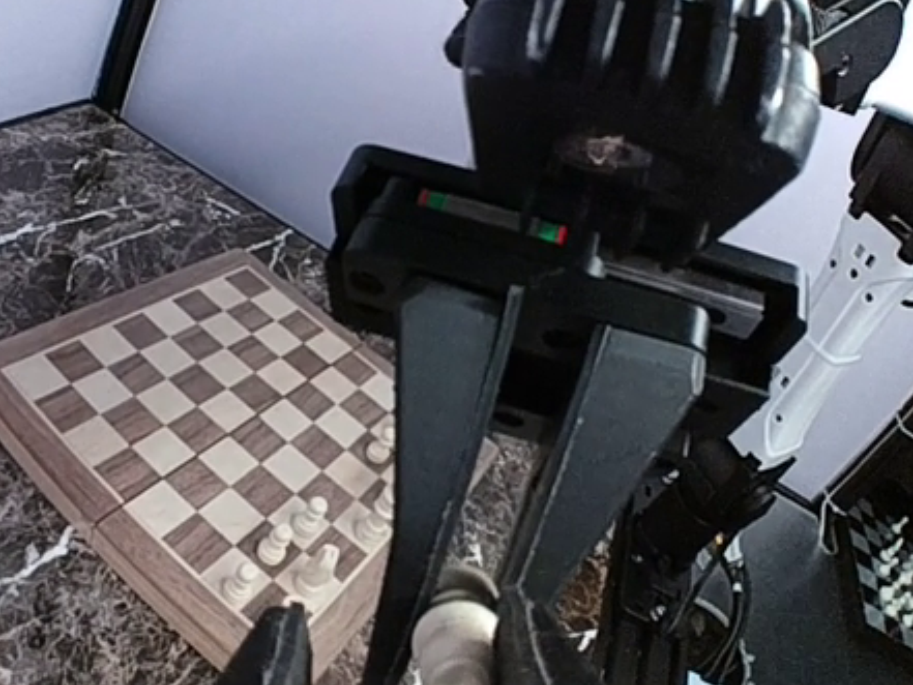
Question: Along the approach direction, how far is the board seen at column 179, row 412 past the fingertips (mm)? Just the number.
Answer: 298

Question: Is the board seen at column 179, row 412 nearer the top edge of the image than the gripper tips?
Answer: yes

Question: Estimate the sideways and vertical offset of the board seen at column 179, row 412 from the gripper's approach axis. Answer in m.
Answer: 0.140 to the left / 0.185 down

